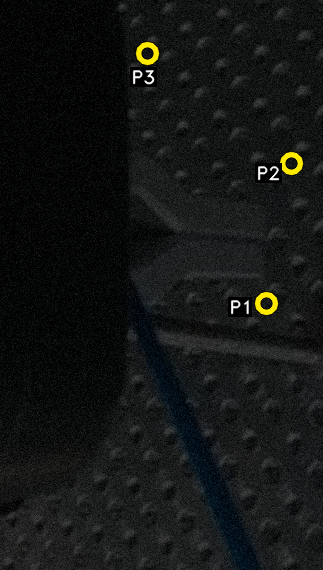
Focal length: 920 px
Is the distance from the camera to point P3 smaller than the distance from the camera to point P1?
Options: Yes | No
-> No
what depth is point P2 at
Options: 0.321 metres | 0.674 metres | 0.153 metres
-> 0.321 metres
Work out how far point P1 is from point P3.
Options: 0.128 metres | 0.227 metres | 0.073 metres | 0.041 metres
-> 0.128 metres
